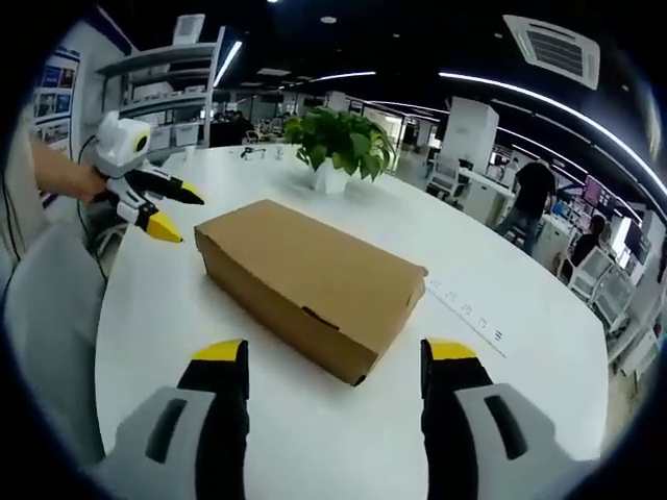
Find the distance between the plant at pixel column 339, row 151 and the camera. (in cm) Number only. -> 60.7
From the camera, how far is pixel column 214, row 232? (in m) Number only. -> 0.272
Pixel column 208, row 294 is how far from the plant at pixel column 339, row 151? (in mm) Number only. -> 516
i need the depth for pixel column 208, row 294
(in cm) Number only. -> 29.3
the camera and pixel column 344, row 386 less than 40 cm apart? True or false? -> True
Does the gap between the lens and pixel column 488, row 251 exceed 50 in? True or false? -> False
